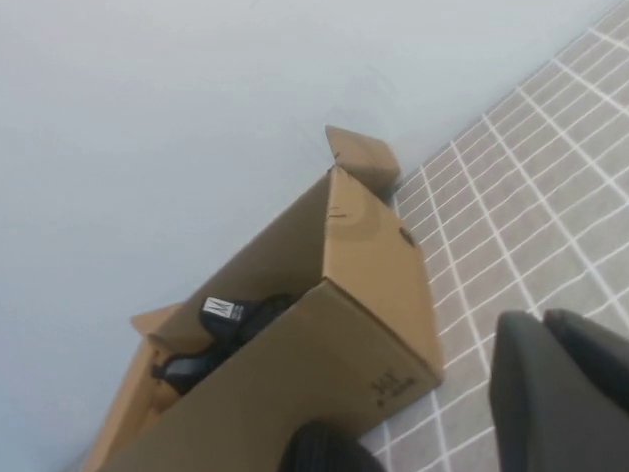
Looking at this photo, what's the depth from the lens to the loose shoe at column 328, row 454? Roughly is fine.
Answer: 428 mm.
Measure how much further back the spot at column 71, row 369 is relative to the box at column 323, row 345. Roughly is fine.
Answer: 564 mm.
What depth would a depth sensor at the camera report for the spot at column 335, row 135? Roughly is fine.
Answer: 619 mm.
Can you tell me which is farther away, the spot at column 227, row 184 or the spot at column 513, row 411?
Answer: The spot at column 227, row 184.
